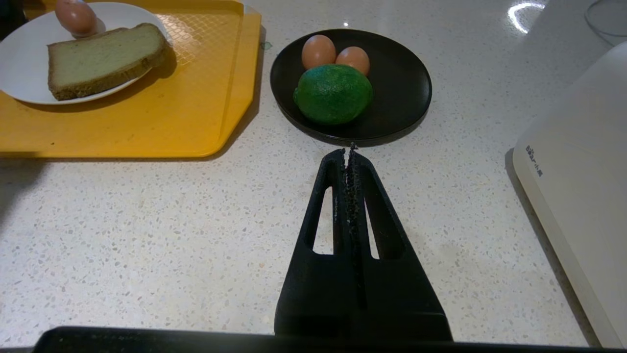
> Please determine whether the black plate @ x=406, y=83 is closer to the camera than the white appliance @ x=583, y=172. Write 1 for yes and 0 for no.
0
